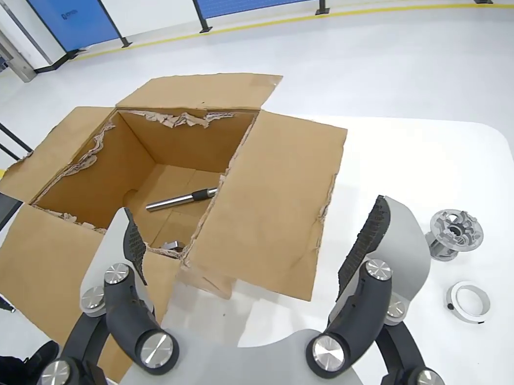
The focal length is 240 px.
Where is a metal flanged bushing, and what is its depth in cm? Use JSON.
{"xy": [455, 232], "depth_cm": 28.1}
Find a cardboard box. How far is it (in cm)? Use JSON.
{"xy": [184, 133], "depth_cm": 43.3}
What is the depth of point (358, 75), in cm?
159.5
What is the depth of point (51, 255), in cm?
28.7
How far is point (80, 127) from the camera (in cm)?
43.4
